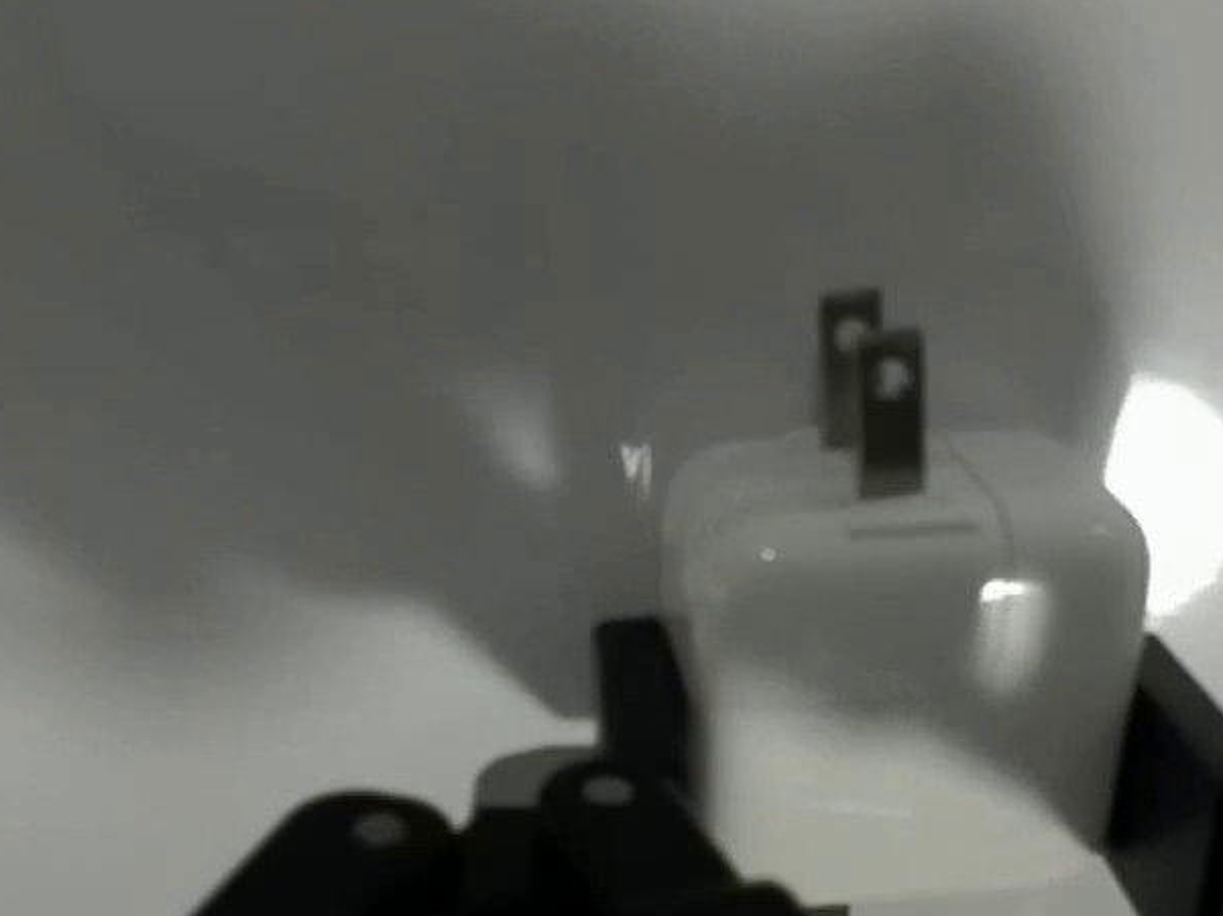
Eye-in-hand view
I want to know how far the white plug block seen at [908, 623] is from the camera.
15.0 cm

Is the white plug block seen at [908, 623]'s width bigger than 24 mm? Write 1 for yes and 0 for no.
1

